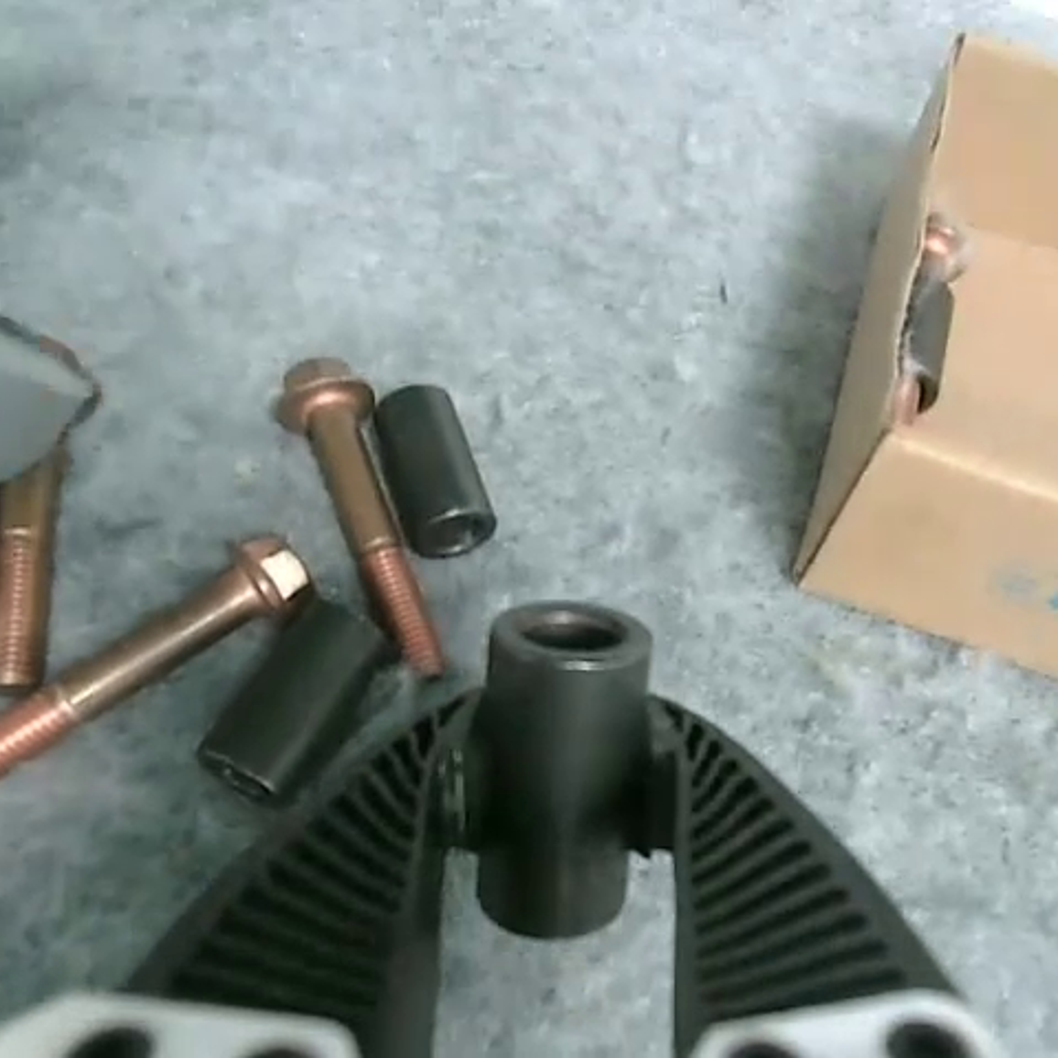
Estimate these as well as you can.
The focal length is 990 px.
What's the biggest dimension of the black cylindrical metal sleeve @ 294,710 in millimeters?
37
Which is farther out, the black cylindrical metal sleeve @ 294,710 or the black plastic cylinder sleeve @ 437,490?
black plastic cylinder sleeve
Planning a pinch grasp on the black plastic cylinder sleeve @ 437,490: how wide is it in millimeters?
19
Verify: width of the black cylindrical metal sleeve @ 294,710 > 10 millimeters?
Yes.
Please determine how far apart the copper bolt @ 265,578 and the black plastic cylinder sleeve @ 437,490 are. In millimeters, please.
37
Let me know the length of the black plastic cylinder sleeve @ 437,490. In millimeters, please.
38
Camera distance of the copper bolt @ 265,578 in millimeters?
189
